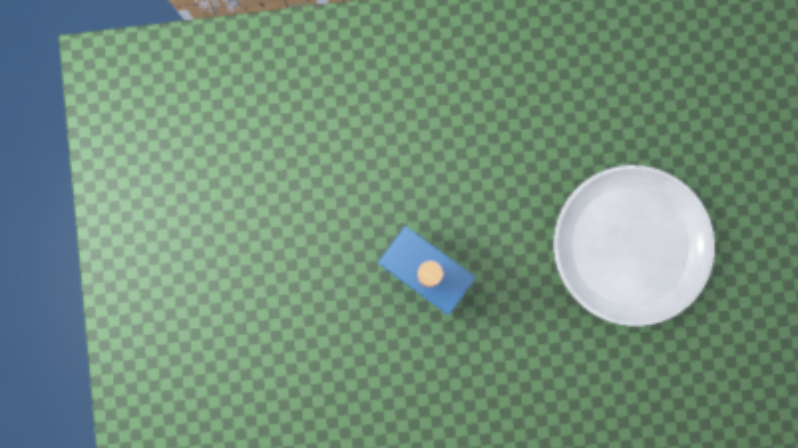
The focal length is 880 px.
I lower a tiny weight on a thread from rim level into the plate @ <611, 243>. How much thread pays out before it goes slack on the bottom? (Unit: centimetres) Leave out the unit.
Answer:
1.5
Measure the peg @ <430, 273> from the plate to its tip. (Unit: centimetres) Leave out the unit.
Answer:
5.7
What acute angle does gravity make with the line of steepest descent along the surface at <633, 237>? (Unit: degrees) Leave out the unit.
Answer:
90
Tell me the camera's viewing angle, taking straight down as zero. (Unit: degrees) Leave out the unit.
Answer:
5
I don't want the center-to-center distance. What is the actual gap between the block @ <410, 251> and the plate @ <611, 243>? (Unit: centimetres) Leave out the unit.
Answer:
8.4
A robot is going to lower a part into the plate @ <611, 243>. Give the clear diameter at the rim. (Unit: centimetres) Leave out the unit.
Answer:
15.1
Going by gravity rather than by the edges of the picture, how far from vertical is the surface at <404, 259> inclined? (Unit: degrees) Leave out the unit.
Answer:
90
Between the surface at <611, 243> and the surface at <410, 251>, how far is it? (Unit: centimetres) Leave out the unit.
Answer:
21.2
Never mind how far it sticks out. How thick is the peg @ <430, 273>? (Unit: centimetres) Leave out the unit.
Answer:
2.1
